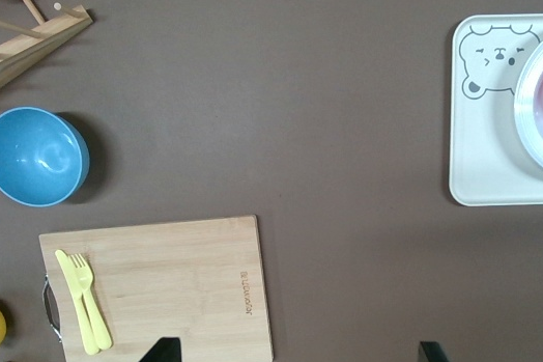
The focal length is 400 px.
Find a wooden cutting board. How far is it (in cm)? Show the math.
Pixel: (184, 280)
Opposite edges: (58, 307), (263, 289)
Size in the image = √((263 - 58)² + (307 - 289)²) = 206 px
True size ≈ 32.5 cm
Depth = focal length · true size / size in the image = 400 · 32.5 / 206 = 63.1 cm
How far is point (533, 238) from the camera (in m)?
0.610
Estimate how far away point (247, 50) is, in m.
0.567
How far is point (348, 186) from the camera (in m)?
0.600
